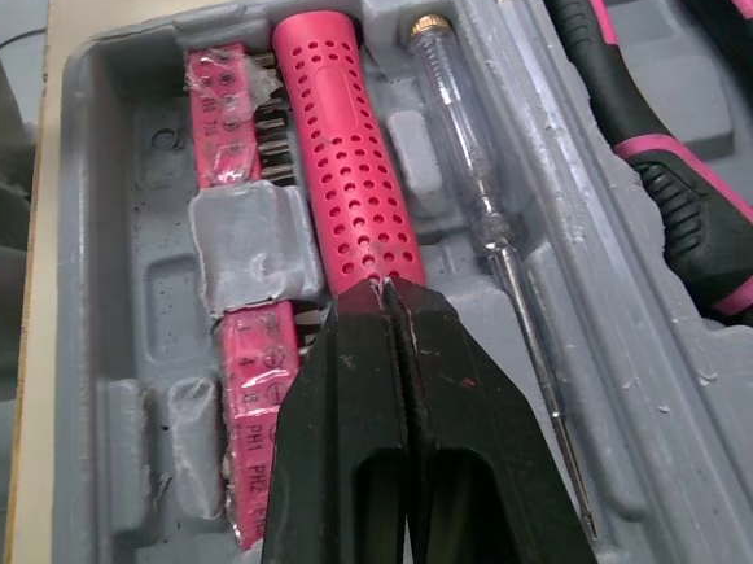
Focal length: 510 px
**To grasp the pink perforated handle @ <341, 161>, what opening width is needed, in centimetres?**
About 2.1 cm across.

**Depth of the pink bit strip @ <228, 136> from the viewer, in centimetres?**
It's roughly 13.0 cm from the lens.

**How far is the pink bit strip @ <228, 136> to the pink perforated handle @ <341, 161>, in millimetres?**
approx 30 mm

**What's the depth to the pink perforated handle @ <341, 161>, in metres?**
Close to 0.124 m.

